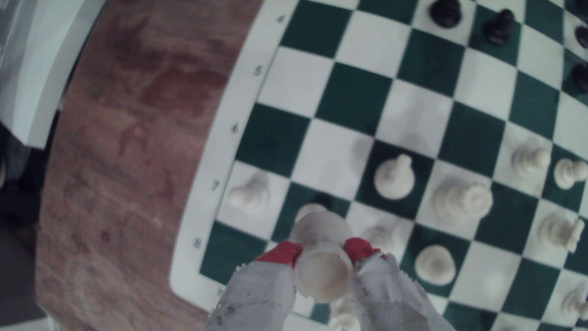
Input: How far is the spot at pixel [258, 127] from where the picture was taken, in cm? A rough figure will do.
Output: around 22 cm
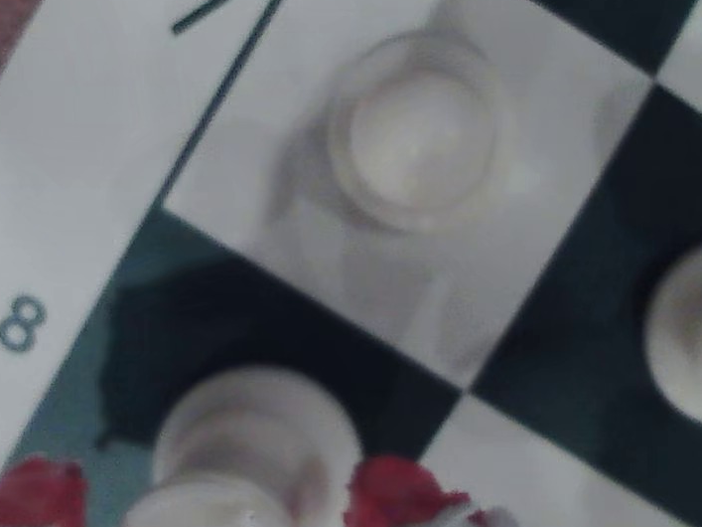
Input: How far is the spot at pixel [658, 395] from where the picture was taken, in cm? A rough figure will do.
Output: around 12 cm
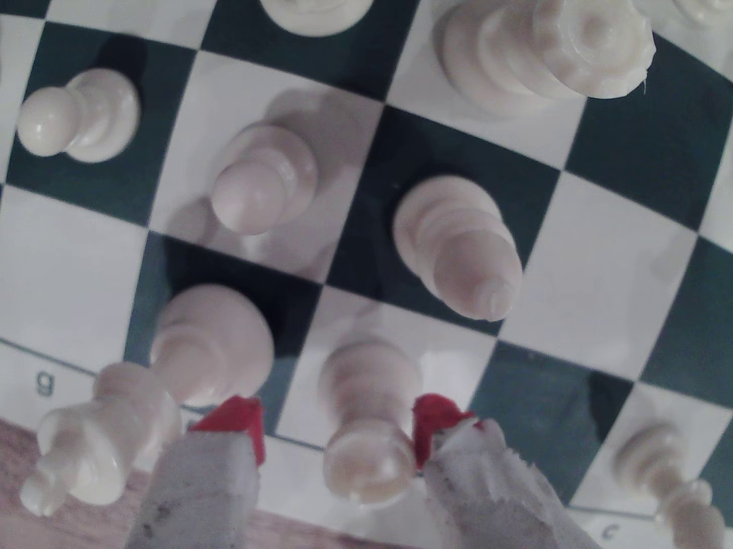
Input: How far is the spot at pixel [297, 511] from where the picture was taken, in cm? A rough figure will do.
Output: around 14 cm
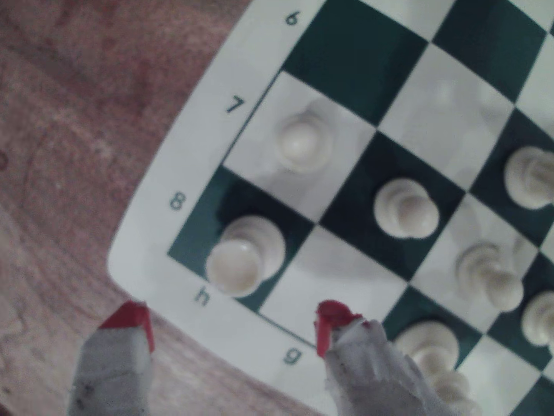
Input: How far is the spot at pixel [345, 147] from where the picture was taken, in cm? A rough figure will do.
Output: around 15 cm
